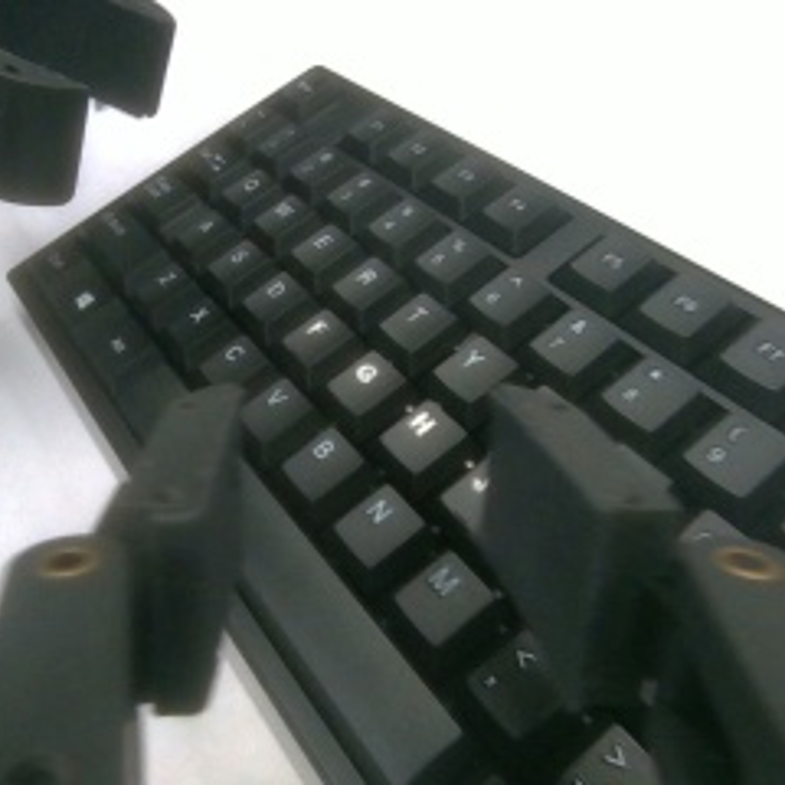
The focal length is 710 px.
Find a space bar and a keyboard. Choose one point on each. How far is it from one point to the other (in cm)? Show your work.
Space bar: pixel (384, 711), depth: about 11.9 cm
Keyboard: pixel (341, 266), depth: about 18.3 cm
Offset in the image plane: about 8.6 cm
Depth offset = 18.3 - 11.9 = 6.4 cm
Straight-line distance = sqrt(offset in the image plane^2 + depth offset^2) = sqrt(8.6^2 + 6.4^2) = 10.7 cm
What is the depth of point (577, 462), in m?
0.08
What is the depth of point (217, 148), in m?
0.23
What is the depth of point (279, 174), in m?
0.21
